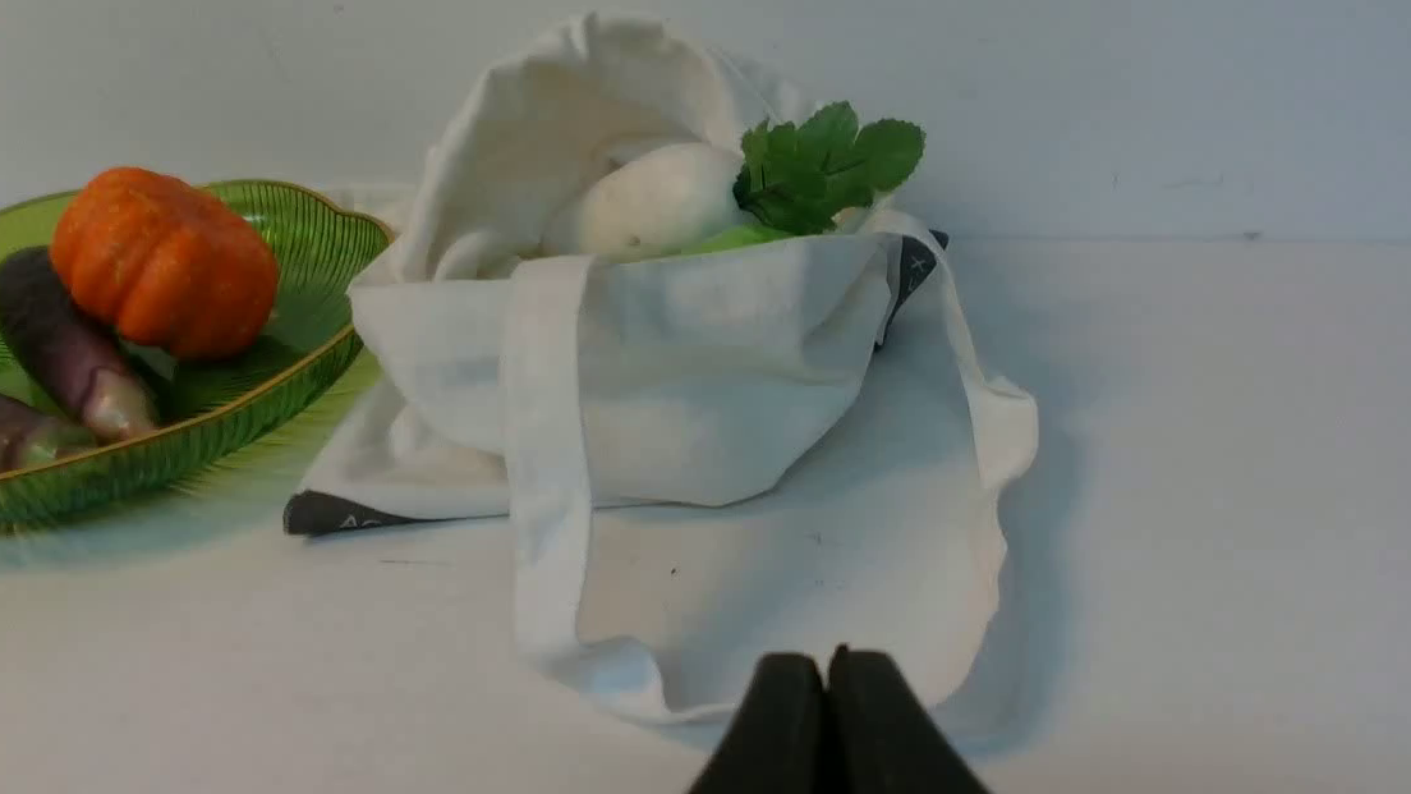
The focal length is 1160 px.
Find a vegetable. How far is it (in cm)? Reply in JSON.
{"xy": [164, 261], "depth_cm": 43.3}
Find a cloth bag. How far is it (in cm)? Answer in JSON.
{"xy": [543, 367], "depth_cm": 31.5}
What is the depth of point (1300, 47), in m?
0.499
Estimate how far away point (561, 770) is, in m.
0.304
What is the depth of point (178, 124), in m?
0.569
